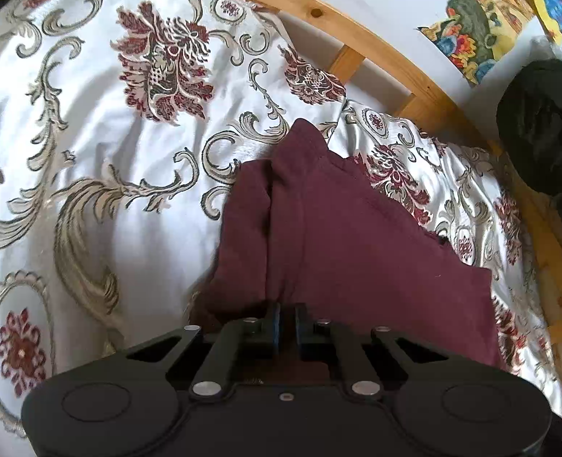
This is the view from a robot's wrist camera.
Looking at this photo, what's the depth of the spot at pixel (296, 94)?
[A] 397 mm [B] 217 mm [C] 1333 mm [D] 728 mm
[A] 397 mm

which of the spot at pixel (174, 203) and the spot at pixel (290, 55) does the camera see from farther away
[A] the spot at pixel (174, 203) [B] the spot at pixel (290, 55)
[B] the spot at pixel (290, 55)

Find how much deeper the spot at pixel (306, 205) is than the spot at pixel (86, 268) in this image.
[A] 55 mm [B] 138 mm [C] 87 mm
[B] 138 mm

Determine whether the spot at pixel (129, 357) or the spot at pixel (395, 35) is closer to the camera.
[A] the spot at pixel (129, 357) [B] the spot at pixel (395, 35)
[A] the spot at pixel (129, 357)

Judging from the image, how far is the spot at pixel (290, 55) from the spot at pixel (296, 94)?
[A] 87 mm [B] 171 mm [C] 122 mm
[A] 87 mm

